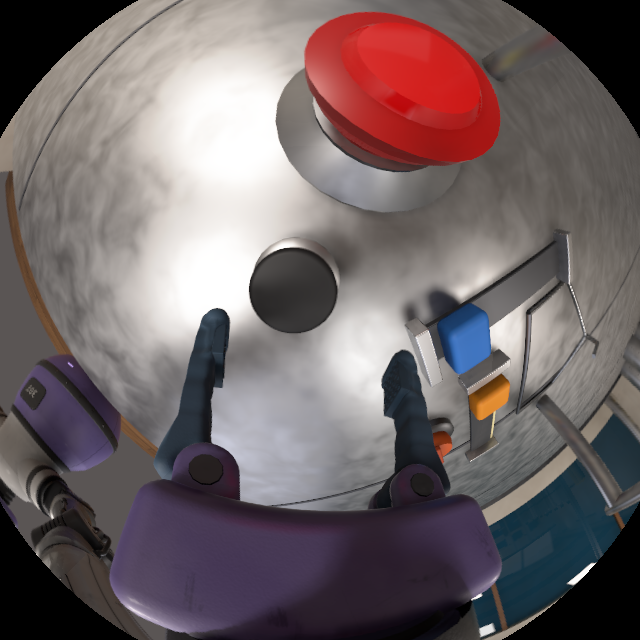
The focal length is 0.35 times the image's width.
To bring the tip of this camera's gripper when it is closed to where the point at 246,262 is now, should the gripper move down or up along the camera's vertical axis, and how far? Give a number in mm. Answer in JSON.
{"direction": "up", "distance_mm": 68}

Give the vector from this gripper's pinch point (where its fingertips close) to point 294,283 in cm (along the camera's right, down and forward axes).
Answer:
(-1.1, -4.1, 0.5)

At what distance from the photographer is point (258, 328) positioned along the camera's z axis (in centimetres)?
20.7

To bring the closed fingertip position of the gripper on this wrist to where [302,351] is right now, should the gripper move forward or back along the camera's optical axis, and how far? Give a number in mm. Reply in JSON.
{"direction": "forward", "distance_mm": 85}

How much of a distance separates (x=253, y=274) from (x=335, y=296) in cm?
5.5

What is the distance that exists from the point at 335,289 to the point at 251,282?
0.180ft

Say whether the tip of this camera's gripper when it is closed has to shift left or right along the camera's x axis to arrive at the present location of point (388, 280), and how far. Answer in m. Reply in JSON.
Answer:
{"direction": "right", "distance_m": 0.067}

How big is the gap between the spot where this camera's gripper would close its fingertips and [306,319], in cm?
2.4

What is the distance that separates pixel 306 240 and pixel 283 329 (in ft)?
0.222

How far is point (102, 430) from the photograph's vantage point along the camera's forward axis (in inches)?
13.48

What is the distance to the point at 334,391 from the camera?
24.3cm

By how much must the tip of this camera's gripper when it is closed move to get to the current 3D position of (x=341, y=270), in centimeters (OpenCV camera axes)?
(2.4, -6.1, 5.3)

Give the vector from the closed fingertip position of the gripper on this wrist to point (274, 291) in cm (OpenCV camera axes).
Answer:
(-2.4, -3.7, 0.6)

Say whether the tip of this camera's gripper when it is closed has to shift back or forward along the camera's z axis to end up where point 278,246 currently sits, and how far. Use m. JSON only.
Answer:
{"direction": "forward", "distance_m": 0.023}

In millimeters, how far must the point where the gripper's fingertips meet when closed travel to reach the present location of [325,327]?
77

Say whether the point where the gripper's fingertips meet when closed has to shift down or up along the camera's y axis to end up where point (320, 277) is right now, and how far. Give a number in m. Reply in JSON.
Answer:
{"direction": "up", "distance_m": 0.045}

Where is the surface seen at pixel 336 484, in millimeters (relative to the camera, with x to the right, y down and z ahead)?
(33, 324, 353)

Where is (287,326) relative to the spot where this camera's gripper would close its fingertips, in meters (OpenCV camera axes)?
(-0.017, -0.014, 0.017)

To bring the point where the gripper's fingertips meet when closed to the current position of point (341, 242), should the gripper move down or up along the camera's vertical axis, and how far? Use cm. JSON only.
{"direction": "up", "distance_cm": 8.3}

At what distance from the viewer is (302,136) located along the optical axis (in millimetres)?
124
